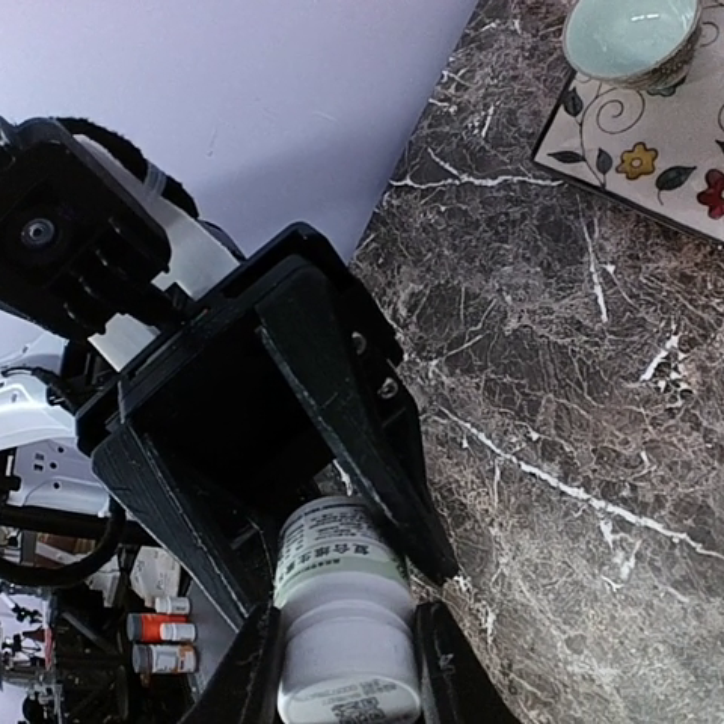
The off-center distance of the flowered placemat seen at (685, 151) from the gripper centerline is 24 centimetres to the right.
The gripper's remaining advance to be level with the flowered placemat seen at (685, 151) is 27 centimetres.
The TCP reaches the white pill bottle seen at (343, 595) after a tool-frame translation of 0 centimetres to the left, 1 centimetre up and 0 centimetres back.
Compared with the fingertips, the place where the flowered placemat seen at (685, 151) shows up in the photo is higher.
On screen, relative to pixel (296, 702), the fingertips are higher.
